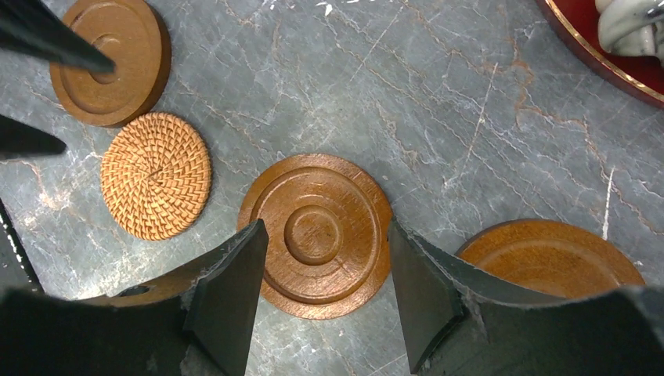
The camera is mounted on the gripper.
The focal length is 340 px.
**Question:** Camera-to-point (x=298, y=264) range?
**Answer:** ~9 inches

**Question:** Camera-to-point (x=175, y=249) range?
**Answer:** ~10 inches

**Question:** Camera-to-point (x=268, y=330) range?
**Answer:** ~10 inches

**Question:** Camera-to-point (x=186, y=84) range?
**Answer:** ~10 inches

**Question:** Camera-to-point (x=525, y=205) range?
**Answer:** ~8 inches

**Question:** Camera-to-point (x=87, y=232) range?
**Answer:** ~11 inches

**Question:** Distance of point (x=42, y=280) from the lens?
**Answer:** ~12 inches

